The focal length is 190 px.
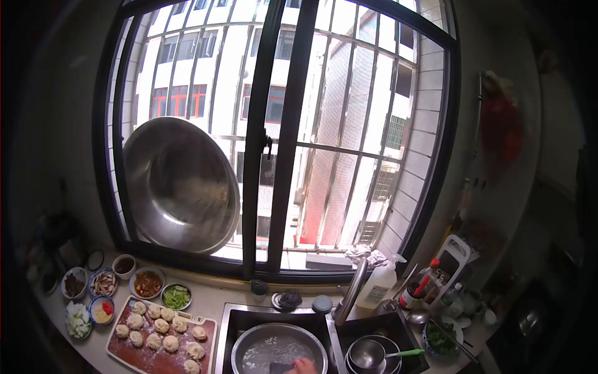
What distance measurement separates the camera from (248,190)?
54.5 cm

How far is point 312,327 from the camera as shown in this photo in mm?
614

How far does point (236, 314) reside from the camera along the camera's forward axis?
2.191ft

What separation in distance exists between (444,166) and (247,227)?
2.518ft

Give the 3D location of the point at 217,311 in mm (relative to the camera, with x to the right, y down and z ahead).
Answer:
(-294, 425, 552)

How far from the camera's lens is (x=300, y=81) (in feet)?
1.587

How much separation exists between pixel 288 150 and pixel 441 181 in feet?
1.963

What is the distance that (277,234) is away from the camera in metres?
0.671

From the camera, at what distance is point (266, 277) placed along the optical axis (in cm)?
72.2

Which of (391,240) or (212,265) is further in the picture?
(391,240)

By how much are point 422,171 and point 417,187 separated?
0.080 metres

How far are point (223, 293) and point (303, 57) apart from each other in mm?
868

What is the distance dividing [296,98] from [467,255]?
32.72 inches

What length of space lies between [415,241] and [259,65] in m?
0.864

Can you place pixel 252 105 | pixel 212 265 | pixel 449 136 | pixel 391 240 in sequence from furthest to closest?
pixel 391 240, pixel 212 265, pixel 449 136, pixel 252 105

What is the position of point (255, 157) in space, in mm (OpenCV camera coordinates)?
(-119, -100, 516)

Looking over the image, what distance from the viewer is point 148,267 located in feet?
1.963

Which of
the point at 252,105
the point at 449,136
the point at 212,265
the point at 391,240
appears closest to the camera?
the point at 252,105

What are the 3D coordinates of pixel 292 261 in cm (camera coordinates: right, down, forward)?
(-3.1, 31.7, 86.3)

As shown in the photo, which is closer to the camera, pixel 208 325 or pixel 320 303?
pixel 208 325

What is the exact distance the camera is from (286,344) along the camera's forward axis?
0.593 metres

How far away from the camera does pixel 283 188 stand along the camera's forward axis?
0.610 meters

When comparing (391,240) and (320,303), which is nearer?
(320,303)
